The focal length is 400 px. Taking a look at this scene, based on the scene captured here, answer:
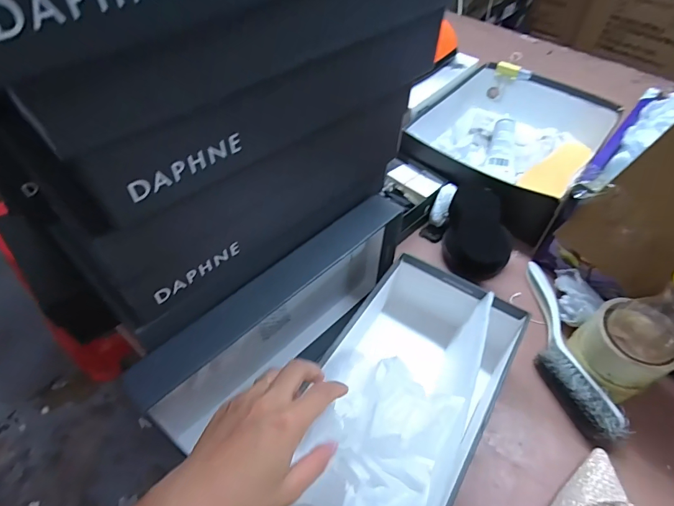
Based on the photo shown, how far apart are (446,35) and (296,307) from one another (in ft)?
1.893

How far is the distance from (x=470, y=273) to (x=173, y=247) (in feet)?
1.291

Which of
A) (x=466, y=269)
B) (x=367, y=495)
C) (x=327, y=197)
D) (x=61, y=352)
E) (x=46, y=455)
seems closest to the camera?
(x=367, y=495)

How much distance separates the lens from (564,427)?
0.437 meters

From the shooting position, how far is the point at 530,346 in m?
0.498

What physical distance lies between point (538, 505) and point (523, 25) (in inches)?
82.54

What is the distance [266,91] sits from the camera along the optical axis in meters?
0.243

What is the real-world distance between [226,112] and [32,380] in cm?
129.8

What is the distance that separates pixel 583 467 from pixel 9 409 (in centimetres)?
136.8

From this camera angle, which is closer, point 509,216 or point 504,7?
point 509,216

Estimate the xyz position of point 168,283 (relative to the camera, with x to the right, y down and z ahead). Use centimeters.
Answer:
(-12.3, 2.2, 29.0)

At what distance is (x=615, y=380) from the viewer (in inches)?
16.72

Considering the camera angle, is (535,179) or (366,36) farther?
(535,179)

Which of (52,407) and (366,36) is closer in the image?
(366,36)

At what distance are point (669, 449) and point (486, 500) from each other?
0.211 metres

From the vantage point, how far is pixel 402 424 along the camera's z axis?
0.331 metres

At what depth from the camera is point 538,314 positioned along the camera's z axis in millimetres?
530

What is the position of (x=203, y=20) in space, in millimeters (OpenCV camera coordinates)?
(-62, -108, 185)

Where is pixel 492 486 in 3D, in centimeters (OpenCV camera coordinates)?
(15.7, 23.6, 40.7)

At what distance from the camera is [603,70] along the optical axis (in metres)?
0.952

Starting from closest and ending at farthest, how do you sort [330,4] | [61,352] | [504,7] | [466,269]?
[330,4] < [466,269] < [61,352] < [504,7]

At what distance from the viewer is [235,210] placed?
29.6cm

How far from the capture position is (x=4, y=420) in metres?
1.080
